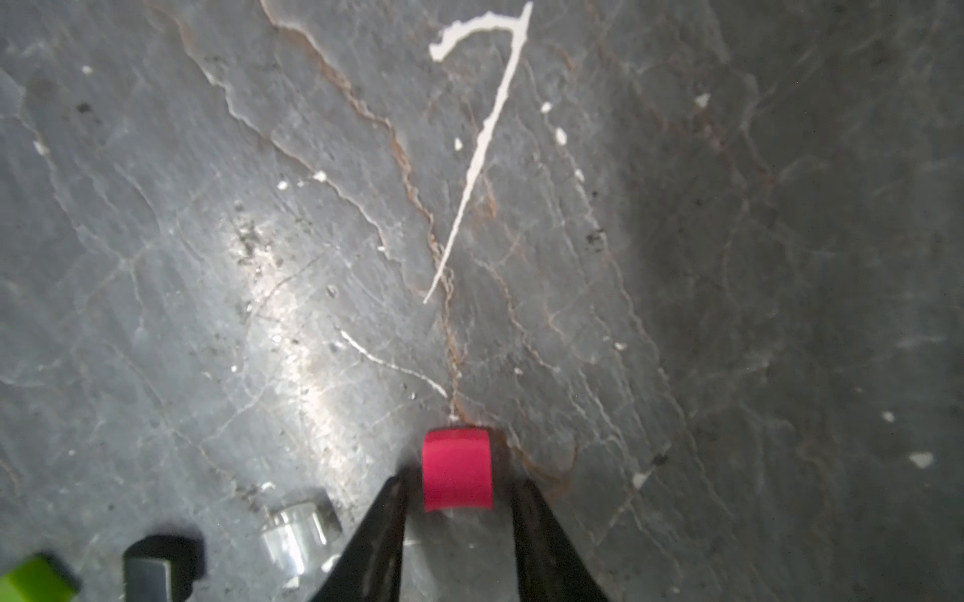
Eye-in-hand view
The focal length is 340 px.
the pink usb cap span across (inches): 0.7
